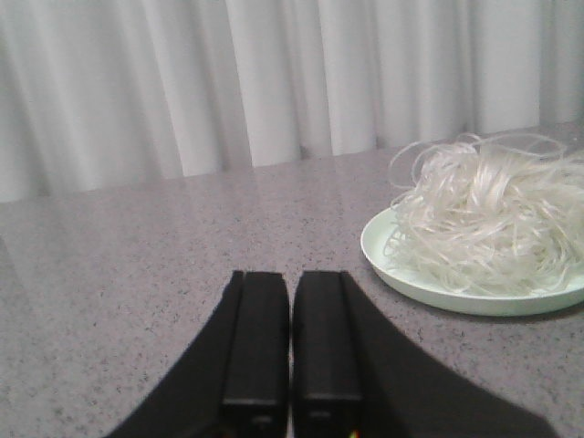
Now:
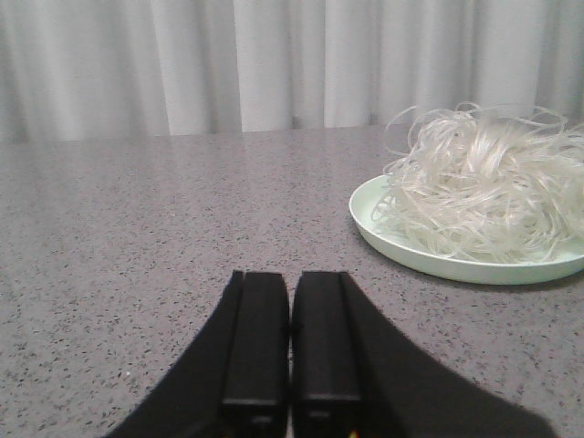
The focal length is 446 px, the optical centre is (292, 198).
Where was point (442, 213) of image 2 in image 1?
[451, 249]
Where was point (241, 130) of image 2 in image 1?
[252, 166]
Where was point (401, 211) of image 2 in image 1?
[411, 247]
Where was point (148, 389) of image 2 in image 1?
out of view
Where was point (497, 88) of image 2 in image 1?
[500, 103]
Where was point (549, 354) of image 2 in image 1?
[567, 386]
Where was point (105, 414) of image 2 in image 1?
out of view
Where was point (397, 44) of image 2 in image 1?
[396, 69]
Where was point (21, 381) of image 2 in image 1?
out of view
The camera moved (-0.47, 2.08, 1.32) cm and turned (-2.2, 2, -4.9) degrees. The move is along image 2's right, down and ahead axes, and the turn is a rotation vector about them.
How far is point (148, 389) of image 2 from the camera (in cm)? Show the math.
Same point in image 1: out of view, so can't triangulate
Depth by eye ≈ 21.4 cm
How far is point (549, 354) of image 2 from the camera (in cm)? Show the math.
Same point in image 1: (567, 386)
Lens distortion: small
With the camera's turn undone = (567, 386) rotated by (2.2, -2, 4.9) degrees = (526, 384)
Shift in y = 384 - 354 = 30 px
Pixels from centre = 384 - 198 = 186 px
Depth = (focal length · move down - pixels from centre · move ahead) / shift = (446 · 2.08 - 186 · 1.32) / 30 = (927.68 - 245.52) / 30 = 682.16 / 30 = 22.7 cm
